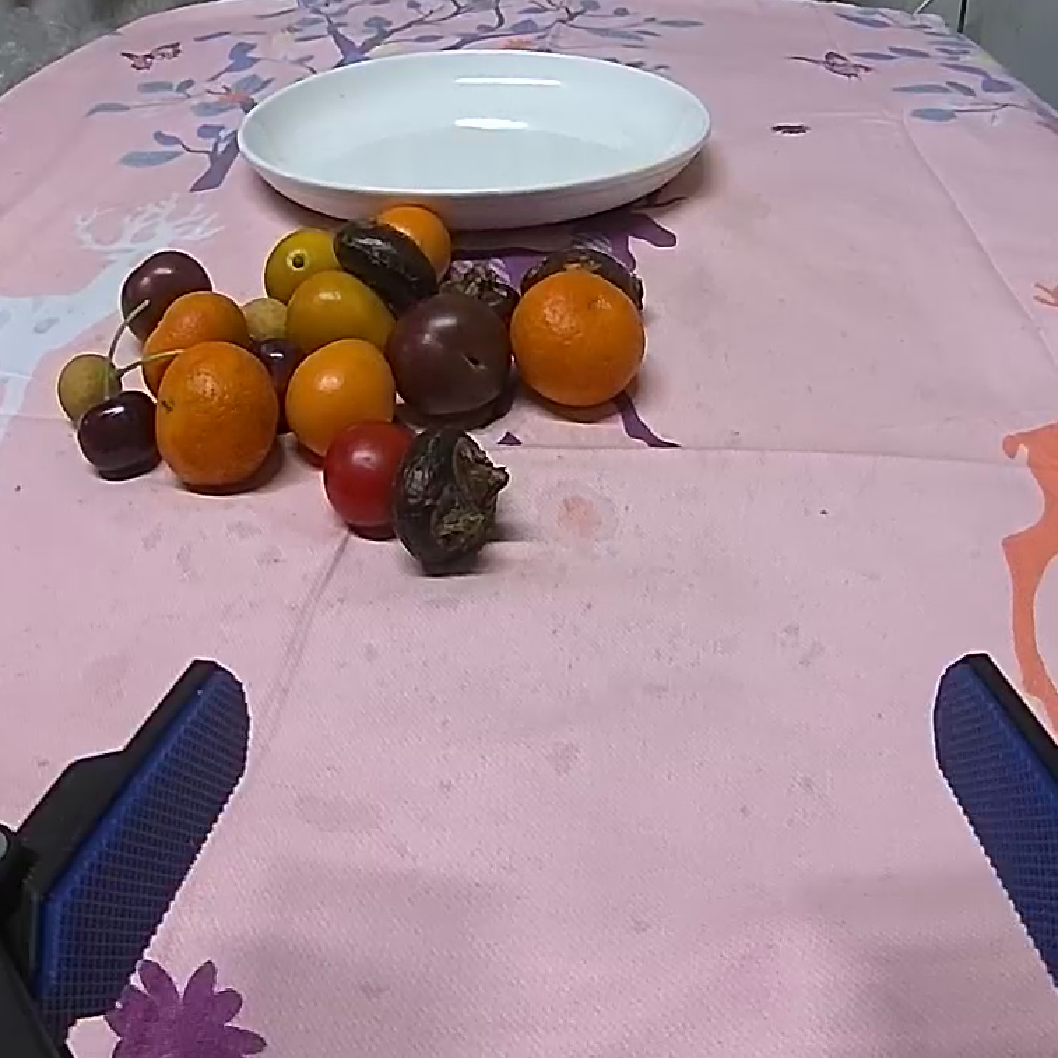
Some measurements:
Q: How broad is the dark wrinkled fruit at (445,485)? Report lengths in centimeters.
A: Around 2.8 cm
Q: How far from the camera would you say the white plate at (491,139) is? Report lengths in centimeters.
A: Around 48.4 cm
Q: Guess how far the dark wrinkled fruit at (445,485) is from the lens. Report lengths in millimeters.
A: Around 223 mm
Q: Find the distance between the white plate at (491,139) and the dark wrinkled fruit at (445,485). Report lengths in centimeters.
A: Around 32.0 cm
